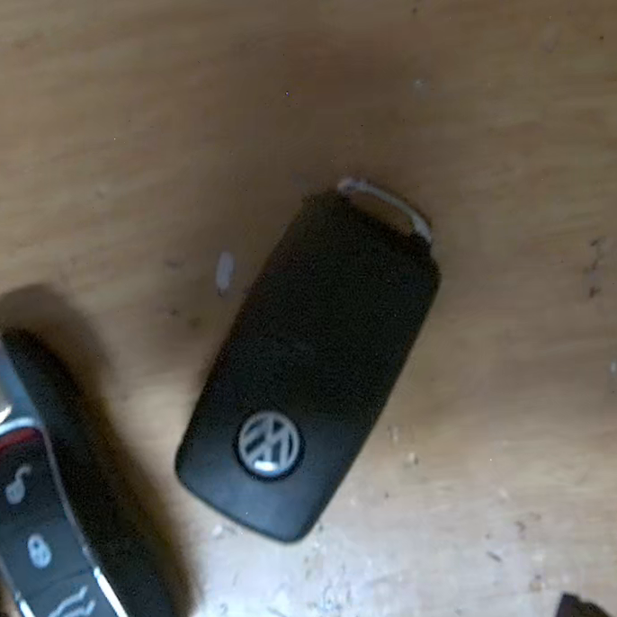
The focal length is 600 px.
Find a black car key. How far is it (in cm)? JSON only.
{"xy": [333, 315], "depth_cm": 11.4}
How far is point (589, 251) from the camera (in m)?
0.126
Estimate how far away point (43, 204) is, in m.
0.130
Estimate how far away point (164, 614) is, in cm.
12.6
